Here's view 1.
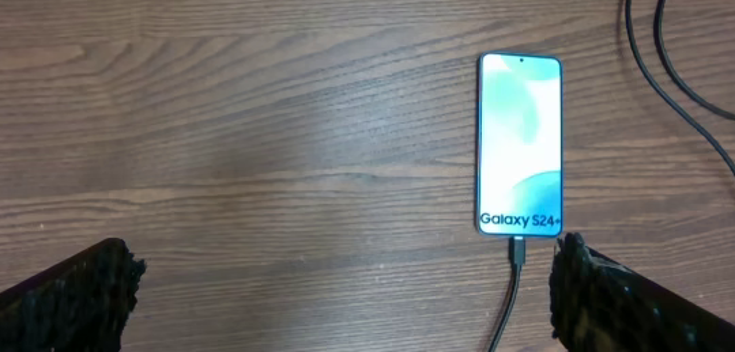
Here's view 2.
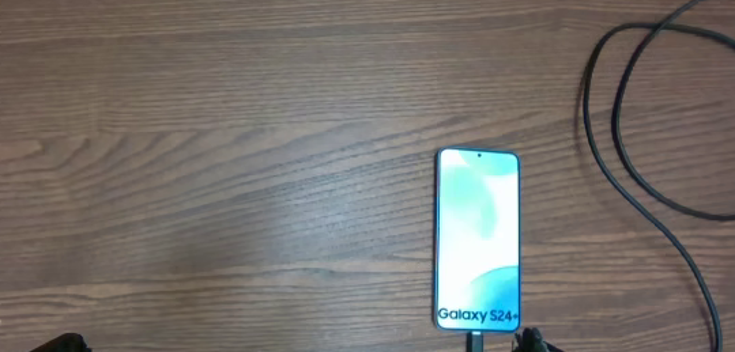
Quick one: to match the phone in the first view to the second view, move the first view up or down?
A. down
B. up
A
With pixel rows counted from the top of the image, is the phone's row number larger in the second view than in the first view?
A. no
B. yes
B
